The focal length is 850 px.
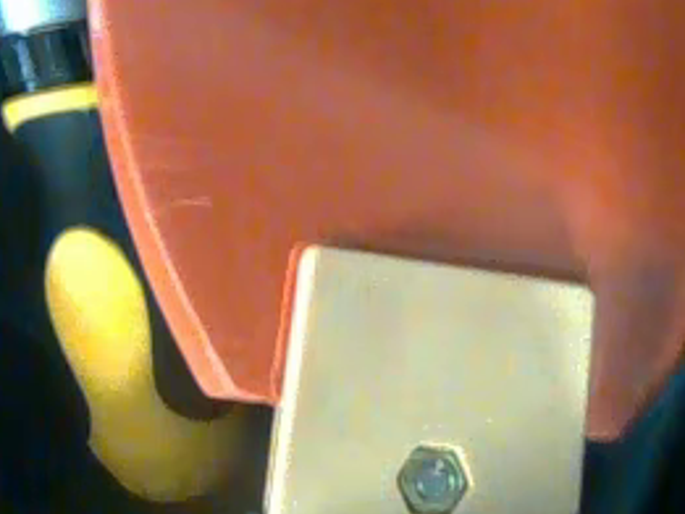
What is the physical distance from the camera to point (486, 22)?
0.316ft

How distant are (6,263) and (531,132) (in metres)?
0.107

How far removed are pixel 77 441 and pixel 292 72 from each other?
8.3cm

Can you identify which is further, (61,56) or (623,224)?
(61,56)

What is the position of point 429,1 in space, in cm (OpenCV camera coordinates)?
(1.0, -2.9, 9.6)

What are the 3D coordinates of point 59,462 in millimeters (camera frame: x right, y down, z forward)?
(-45, 33, 140)

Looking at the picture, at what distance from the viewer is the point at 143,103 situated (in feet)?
0.297

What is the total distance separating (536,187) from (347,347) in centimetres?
2.8

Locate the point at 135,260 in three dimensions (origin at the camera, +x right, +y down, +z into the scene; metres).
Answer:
(-0.029, 0.001, 0.122)

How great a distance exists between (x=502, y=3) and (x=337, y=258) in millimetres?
37

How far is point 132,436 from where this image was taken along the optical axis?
128 mm

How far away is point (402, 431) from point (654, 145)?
0.146 feet

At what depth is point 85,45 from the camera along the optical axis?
0.123 meters

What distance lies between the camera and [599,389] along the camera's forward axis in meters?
0.095

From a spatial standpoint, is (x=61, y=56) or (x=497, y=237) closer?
(x=497, y=237)

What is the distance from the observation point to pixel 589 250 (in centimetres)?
9.4

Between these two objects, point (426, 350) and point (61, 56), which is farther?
point (61, 56)

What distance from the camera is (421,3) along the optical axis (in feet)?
0.315

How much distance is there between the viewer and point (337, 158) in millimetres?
91

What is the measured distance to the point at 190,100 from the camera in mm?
91

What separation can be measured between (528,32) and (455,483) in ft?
0.168
